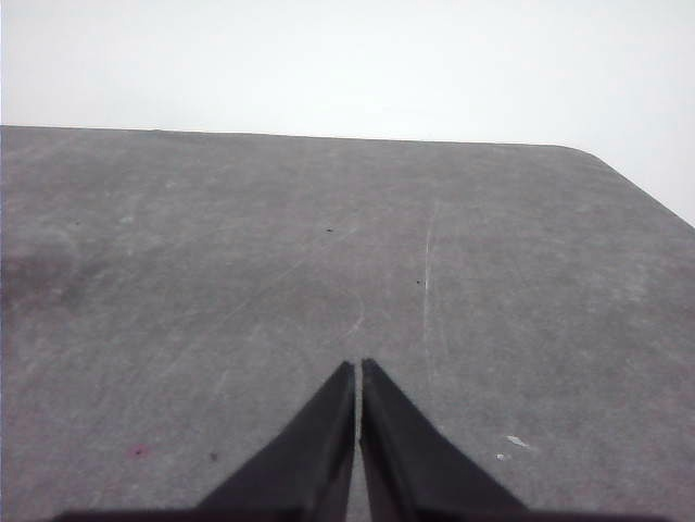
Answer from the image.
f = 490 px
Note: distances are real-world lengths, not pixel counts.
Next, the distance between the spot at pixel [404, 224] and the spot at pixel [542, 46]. ~0.351m.
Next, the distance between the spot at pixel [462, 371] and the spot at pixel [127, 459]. ~0.191m.
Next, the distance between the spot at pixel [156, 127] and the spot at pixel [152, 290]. ~0.407m.
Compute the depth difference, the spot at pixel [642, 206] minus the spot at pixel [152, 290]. ~0.192m.
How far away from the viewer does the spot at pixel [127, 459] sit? ~0.239m.
